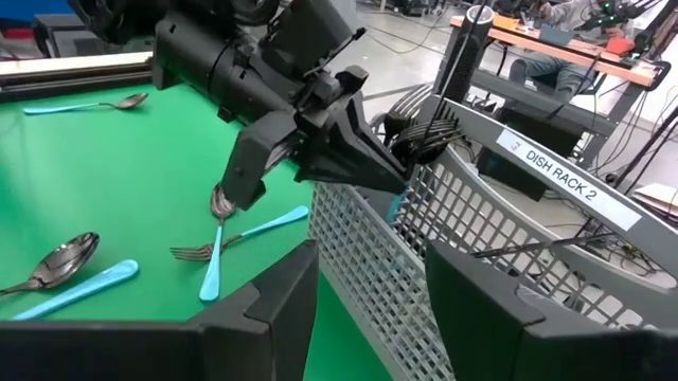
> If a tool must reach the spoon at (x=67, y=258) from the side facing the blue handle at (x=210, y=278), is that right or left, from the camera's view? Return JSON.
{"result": "right"}
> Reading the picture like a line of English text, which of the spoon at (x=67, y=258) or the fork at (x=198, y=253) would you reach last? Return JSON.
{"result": "the fork"}
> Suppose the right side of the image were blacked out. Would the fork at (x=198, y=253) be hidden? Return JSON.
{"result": "no"}
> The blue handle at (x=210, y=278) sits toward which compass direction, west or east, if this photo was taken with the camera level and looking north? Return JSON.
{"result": "west"}
